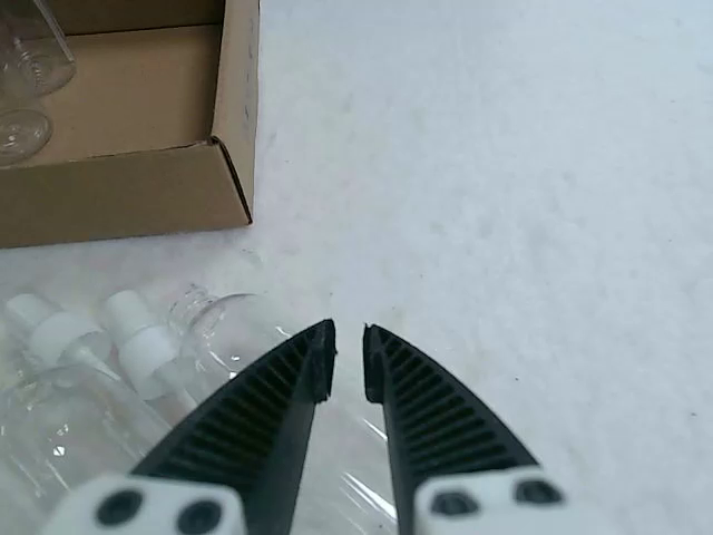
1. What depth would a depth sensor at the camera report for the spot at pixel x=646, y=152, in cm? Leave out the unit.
26.1
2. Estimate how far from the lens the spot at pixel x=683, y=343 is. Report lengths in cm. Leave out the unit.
20.6
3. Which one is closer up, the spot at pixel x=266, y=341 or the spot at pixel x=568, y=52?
spot at pixel x=266, y=341
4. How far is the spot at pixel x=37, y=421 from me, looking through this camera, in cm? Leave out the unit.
17.9
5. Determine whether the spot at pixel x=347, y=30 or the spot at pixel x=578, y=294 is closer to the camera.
spot at pixel x=578, y=294
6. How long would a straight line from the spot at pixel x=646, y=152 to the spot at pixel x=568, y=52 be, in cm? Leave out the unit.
8.4
